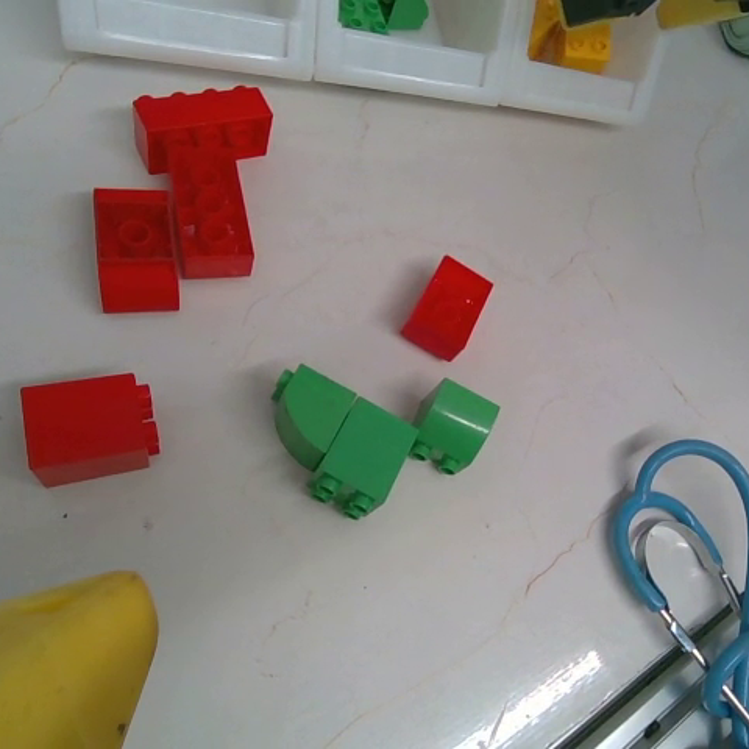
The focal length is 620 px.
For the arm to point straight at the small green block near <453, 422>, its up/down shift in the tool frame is 7.4 cm down.
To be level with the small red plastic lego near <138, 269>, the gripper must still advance 18.9 cm.
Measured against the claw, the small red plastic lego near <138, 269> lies left.
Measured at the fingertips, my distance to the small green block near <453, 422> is 19.7 cm.
